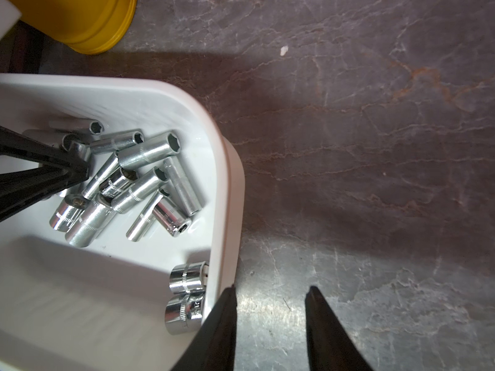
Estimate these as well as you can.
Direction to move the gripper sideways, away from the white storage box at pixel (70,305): right.
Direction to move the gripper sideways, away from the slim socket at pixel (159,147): right.
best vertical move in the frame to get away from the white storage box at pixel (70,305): up
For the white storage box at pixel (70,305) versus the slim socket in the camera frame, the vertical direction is down.
